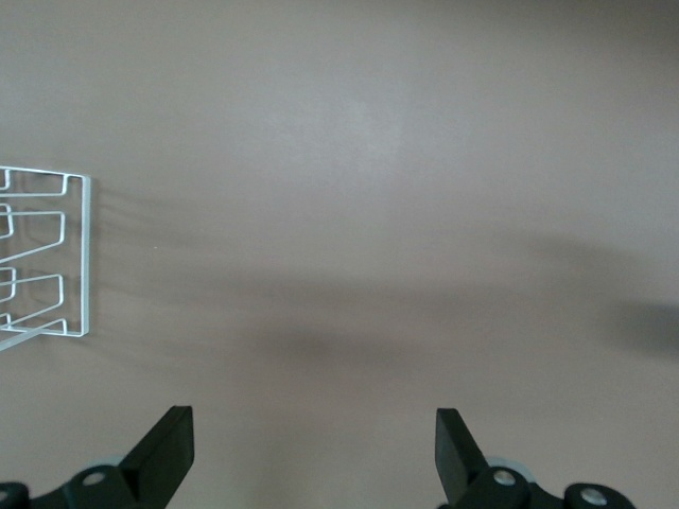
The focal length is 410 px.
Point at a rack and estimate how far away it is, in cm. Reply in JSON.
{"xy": [48, 260], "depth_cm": 57.2}
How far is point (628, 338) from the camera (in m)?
0.58
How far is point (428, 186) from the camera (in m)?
0.55
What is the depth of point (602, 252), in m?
0.56
